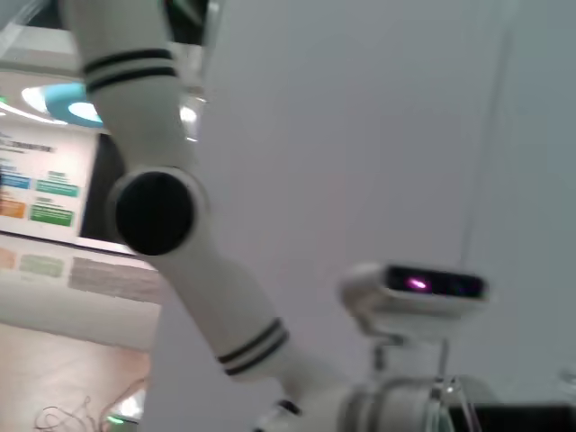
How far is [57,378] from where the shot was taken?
2597 millimetres

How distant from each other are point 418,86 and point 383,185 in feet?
0.41

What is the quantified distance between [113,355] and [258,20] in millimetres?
2676

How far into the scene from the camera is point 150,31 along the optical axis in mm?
371

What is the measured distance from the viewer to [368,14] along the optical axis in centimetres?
66.7

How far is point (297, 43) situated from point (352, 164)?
166 mm

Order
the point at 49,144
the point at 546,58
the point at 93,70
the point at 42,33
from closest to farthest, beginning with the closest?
the point at 93,70 → the point at 546,58 → the point at 42,33 → the point at 49,144

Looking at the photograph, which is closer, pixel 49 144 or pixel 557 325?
pixel 557 325

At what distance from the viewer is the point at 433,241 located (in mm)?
657

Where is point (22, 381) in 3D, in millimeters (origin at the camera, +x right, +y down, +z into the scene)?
(-1235, 747, 2506)

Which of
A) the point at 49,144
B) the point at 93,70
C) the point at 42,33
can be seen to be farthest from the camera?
the point at 49,144

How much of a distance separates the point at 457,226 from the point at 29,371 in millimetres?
2559

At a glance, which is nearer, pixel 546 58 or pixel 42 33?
pixel 546 58

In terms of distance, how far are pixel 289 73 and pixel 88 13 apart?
353 mm

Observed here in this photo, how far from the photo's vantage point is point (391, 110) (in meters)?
0.66

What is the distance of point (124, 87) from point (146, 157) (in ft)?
0.15

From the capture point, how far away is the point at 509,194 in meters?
0.64

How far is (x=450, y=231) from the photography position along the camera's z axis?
653mm

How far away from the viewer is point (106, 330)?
330.1cm

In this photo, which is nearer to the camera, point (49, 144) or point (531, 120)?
point (531, 120)

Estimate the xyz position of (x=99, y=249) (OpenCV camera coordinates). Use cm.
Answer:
(-155.6, 25.9, 438.5)

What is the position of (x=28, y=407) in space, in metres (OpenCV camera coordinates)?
(-1.101, 0.788, 2.280)

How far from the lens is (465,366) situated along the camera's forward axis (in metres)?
0.66
